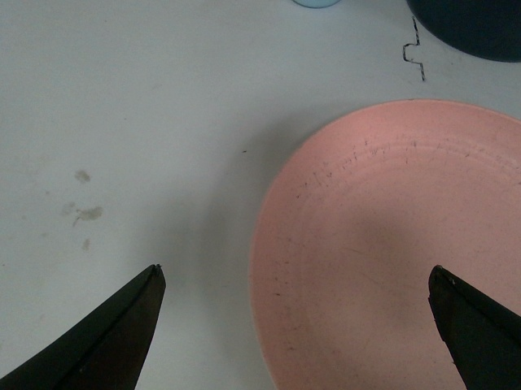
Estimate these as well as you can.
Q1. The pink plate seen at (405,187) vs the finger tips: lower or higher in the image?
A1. higher

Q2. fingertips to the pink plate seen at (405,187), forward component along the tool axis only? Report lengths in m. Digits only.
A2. 0.117

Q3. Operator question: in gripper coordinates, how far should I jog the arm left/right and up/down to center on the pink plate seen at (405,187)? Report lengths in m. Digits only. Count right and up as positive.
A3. 0.090, -0.033

